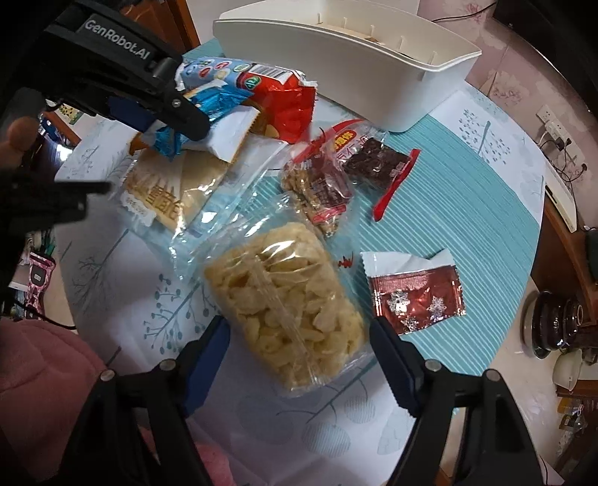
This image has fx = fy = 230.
Pixel [429, 409] appears at a camera distance of 5cm.
The z-distance from the camera to the red snowflake packet seen at [419, 299] is 12cm.
Measured from the camera, pixel [124, 151] is 21cm away.
